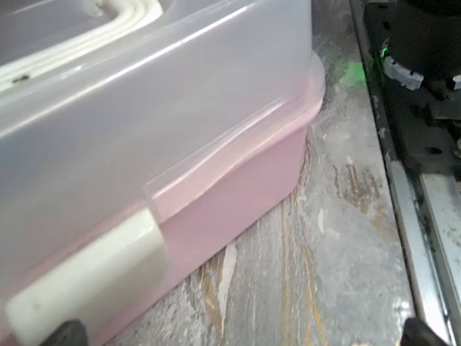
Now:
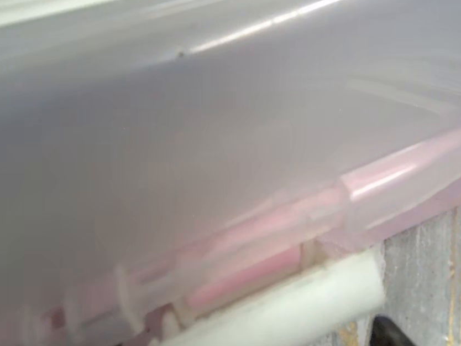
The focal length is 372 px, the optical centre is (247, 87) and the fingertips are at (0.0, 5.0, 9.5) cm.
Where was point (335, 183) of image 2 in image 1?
[141, 192]
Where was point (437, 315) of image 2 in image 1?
[274, 273]
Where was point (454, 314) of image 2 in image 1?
[285, 268]
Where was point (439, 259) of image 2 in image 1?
[273, 234]
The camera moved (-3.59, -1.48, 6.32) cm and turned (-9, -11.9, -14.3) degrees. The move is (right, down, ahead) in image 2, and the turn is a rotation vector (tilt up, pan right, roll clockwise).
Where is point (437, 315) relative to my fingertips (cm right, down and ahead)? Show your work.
Match in image 1: (274, 273)
Lens distortion: small
Without the rotation = (274, 273) rotated by (9, 11.9, 14.3) degrees = (310, 219)
Parallax in x = 310 - 437 = -127 px
Pixels from centre = 310 - 247 = 63 px
Depth = (focal length × move right - pixels from centre × move ahead) / parallax = (372 × (-3.59) - 63 × 6.32) / (-127) = (-1335.48 - 398.16) / (-127) = -1733.64 / (-127) = 13.7 cm
Right of the camera ≈ 7.0 cm
Down from the camera ≈ 7.9 cm
Offset = (right, down, depth) - fingertips = (7.0, 7.9, 13.7) - (0.0, 5.0, 9.5) = (7.0, 2.9, 4.2) cm
Between the fingers? no
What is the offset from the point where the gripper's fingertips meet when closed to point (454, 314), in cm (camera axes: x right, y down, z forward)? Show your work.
Match in image 1: (285, 268)
Lens distortion: small
Without the rotation = (285, 268) rotated by (9, 11.9, 14.3) degrees = (322, 218)
Parallax in x = 322 - 454 = -132 px
Pixels from centre = 322 - 247 = 75 px
Depth = (focal length × move right - pixels from centre × move ahead) / parallax = (372 × (-3.59) - 75 × 6.32) / (-132) = (-1335.48 - 474) / (-132) = -1809.48 / (-132) = 13.7 cm
Right of the camera ≈ 7.6 cm
Down from the camera ≈ 7.8 cm
Offset = (right, down, depth) - fingertips = (7.6, 7.8, 13.7) - (0.0, 5.0, 9.5) = (7.6, 2.8, 4.2) cm
Between the fingers? no
